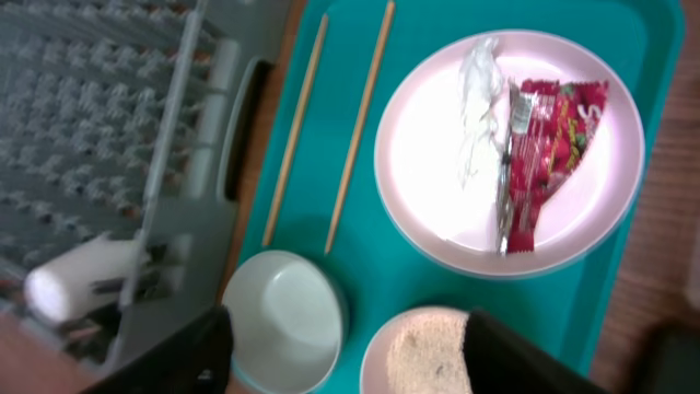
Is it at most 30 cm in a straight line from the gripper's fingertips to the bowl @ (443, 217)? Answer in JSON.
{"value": true}

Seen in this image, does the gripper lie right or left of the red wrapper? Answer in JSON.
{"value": "left"}

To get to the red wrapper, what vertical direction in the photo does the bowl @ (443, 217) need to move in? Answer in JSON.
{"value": "up"}

